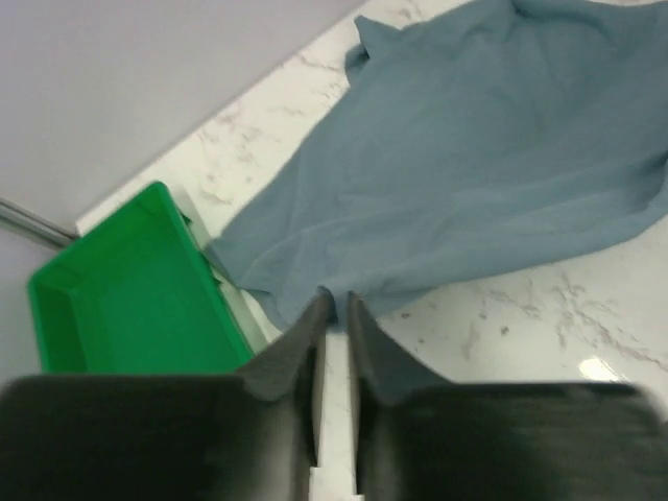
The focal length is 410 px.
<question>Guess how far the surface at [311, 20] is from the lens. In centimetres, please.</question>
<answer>67.8 centimetres</answer>
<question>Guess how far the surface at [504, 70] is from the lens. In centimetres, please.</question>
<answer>55.4 centimetres</answer>
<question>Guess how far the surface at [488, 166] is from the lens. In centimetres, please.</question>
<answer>50.2 centimetres</answer>
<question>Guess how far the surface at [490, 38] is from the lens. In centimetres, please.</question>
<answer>58.6 centimetres</answer>
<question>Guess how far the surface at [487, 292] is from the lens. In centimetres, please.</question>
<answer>44.4 centimetres</answer>
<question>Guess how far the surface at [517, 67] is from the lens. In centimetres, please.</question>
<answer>55.1 centimetres</answer>
